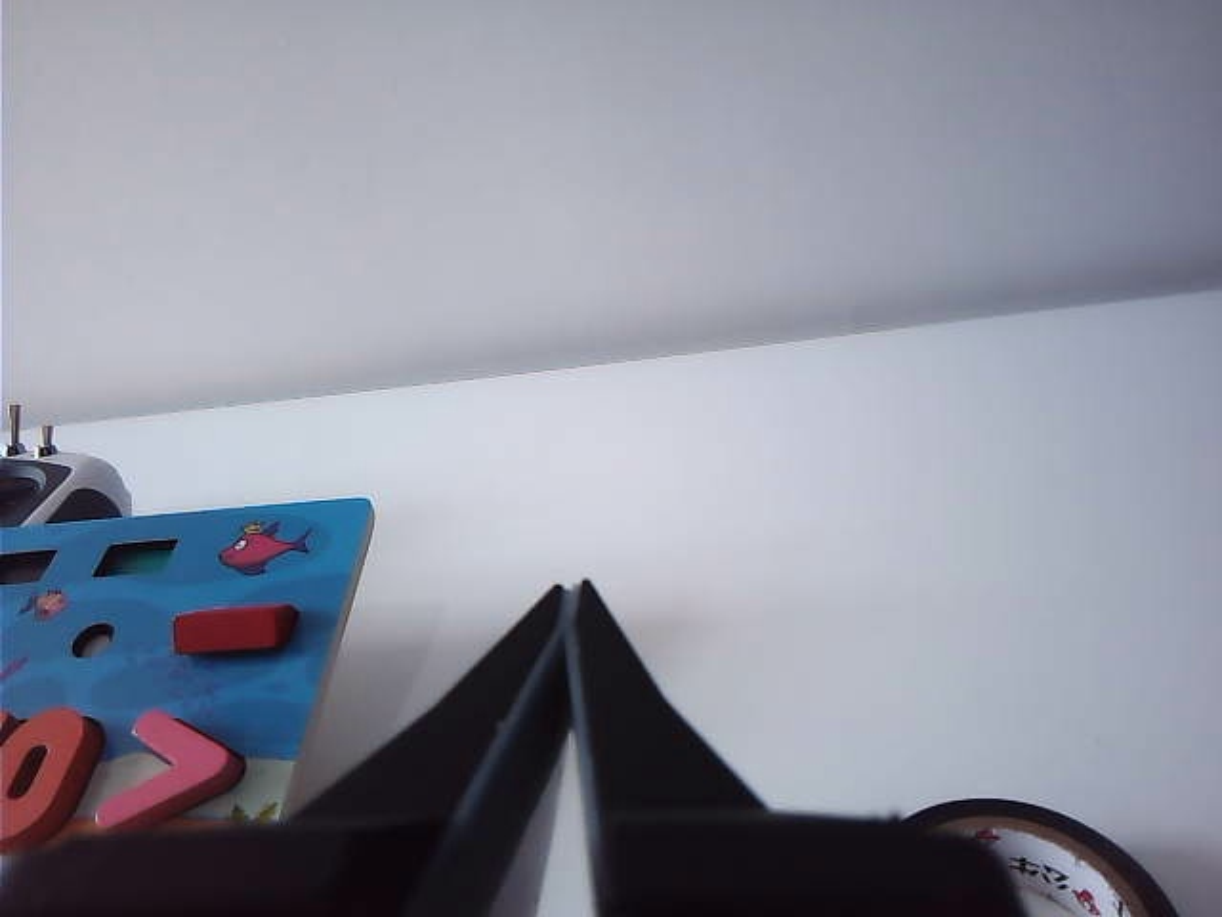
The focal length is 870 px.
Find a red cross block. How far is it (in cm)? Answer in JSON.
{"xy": [239, 629], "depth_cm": 25.9}
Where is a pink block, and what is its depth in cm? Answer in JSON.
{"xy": [205, 768], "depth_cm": 22.8}
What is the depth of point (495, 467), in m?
0.48
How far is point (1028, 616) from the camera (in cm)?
33.2
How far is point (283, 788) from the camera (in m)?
0.23
